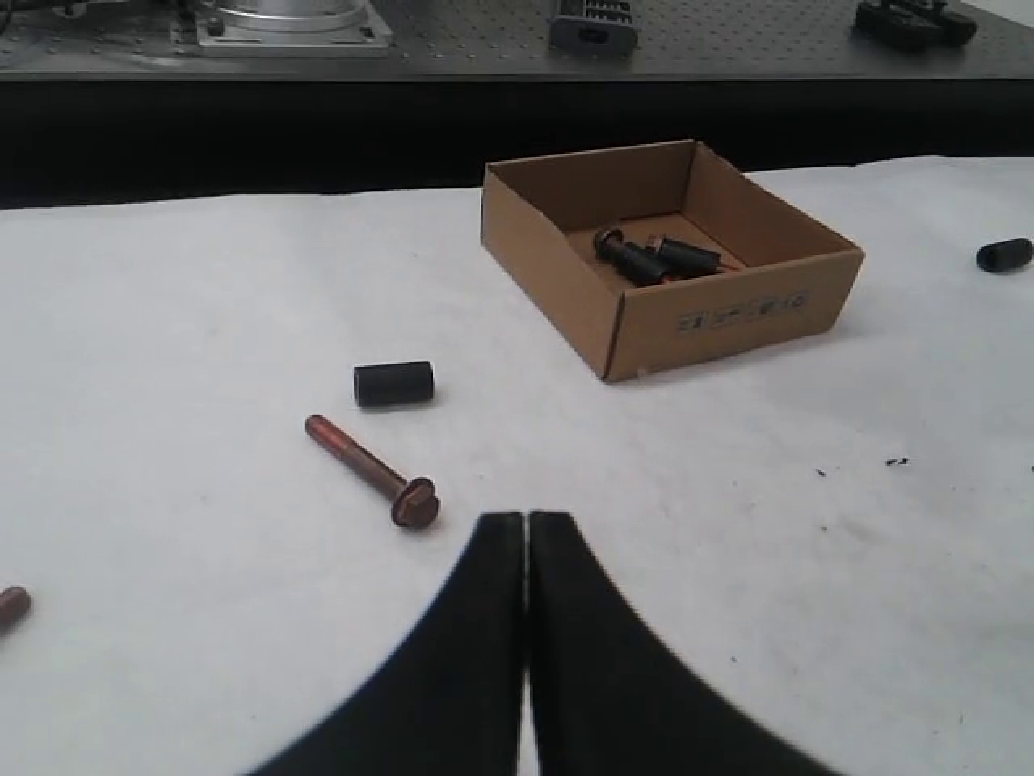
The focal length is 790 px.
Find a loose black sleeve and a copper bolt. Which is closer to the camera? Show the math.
Loose black sleeve: at (396, 383), depth: about 34.3 cm
Copper bolt: at (374, 469), depth: about 30.3 cm
Comparison: 30.3 < 34.3
Closer: copper bolt
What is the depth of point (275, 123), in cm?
52.3
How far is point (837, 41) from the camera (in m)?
0.73
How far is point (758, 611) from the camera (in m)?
0.28
